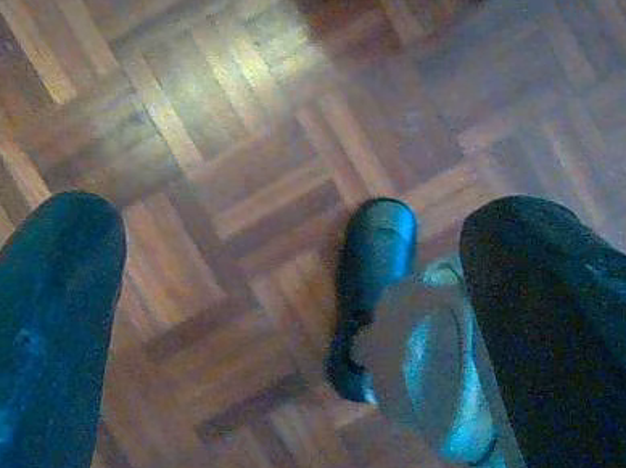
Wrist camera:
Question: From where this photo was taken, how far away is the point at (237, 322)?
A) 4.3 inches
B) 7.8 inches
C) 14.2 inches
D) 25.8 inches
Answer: D) 25.8 inches

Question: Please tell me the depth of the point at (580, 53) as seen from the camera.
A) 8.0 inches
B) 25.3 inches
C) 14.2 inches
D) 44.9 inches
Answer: B) 25.3 inches

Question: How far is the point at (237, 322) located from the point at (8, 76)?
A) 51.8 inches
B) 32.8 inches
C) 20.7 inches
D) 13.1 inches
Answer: D) 13.1 inches

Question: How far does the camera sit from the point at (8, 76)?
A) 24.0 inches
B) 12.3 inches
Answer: A) 24.0 inches

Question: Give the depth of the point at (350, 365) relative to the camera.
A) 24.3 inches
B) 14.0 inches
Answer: A) 24.3 inches

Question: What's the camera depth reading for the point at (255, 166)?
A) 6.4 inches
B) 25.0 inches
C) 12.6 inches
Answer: B) 25.0 inches

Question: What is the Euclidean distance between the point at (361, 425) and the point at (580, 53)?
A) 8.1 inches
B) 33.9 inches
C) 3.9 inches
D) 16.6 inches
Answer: D) 16.6 inches

